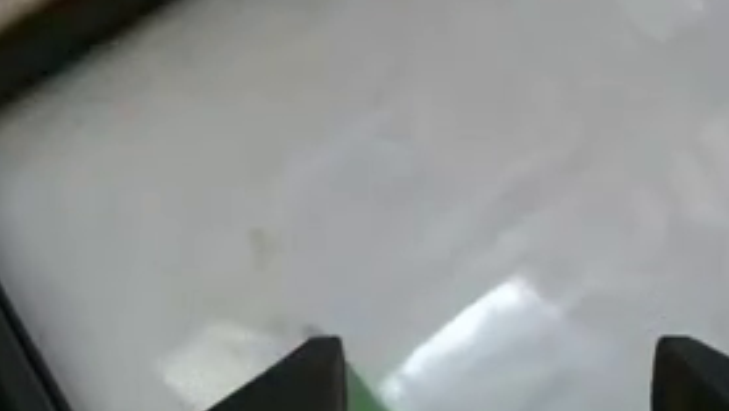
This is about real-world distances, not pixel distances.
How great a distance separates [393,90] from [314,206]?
52 millimetres

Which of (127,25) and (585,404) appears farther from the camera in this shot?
(127,25)

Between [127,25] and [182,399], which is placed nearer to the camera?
[182,399]

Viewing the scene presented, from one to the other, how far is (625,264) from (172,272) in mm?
153

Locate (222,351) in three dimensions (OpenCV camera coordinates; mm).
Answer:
(-47, 49, 285)

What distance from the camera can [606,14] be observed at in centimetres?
31.1

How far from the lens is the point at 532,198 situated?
0.29 metres

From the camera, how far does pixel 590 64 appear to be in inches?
11.99

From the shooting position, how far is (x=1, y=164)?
1.046 feet

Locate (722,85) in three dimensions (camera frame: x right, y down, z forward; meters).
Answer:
(0.127, -0.042, 0.295)

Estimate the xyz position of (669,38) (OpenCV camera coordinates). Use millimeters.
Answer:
(111, -61, 304)

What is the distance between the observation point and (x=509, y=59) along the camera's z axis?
309 mm

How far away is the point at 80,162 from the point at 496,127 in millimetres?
150

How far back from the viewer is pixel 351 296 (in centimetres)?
28.6

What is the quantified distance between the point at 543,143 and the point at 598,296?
0.06m

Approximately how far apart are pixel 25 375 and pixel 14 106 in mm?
112

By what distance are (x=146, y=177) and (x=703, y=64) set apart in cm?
20.4

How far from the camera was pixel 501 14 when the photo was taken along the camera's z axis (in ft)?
1.04

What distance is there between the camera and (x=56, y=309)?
29.6 centimetres

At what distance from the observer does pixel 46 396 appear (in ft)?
0.86
